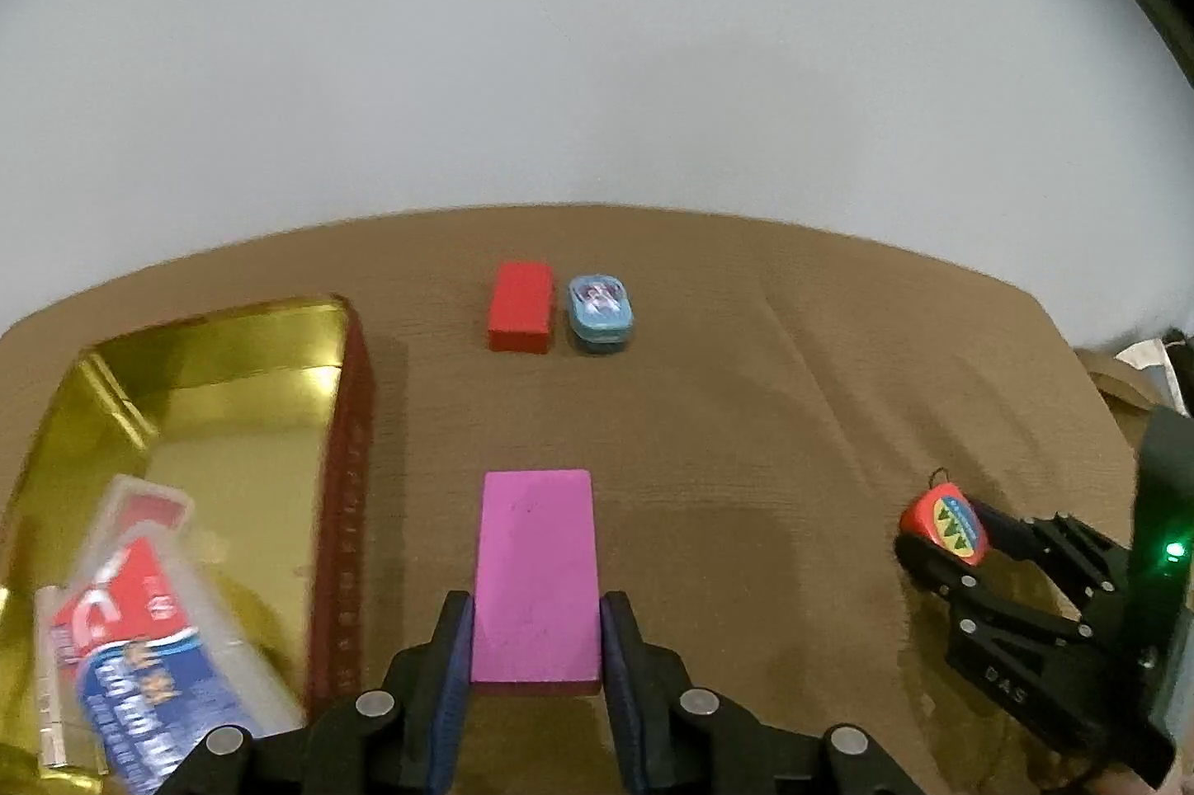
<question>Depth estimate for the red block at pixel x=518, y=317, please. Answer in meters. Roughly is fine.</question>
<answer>0.23 meters.</answer>
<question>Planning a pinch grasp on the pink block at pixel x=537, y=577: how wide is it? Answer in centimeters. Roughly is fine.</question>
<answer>3 centimeters.</answer>
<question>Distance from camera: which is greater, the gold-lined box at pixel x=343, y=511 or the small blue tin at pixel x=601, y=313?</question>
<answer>The small blue tin.</answer>
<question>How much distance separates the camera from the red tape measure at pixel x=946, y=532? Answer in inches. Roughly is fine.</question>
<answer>7 inches.</answer>
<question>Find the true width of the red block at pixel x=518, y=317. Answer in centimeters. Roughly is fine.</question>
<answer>3 centimeters.</answer>
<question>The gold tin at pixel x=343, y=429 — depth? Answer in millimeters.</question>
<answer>172 millimeters.</answer>
